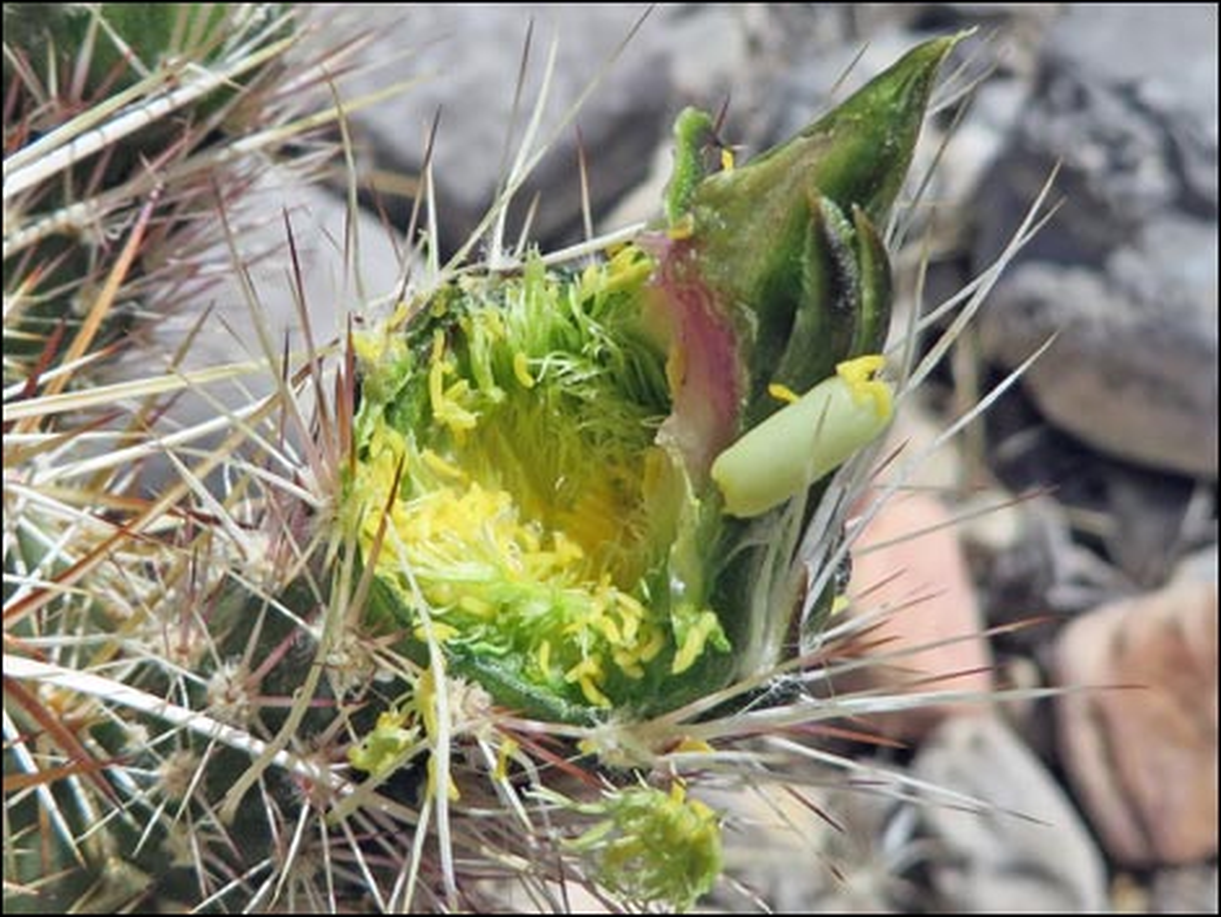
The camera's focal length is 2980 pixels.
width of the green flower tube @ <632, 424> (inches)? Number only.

1.0

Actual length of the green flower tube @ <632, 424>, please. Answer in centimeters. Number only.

4.6

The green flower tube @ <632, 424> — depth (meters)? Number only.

0.171

